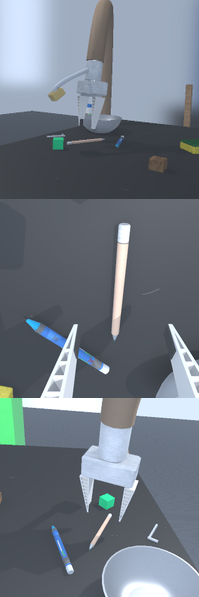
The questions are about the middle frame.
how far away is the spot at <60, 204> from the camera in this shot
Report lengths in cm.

13.3 cm

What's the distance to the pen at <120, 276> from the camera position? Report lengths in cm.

15.6 cm

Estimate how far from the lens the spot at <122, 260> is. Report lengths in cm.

14.6 cm

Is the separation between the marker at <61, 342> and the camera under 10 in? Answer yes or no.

yes

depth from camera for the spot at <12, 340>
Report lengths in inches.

9.5 in

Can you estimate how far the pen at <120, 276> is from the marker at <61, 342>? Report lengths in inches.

4.8 in

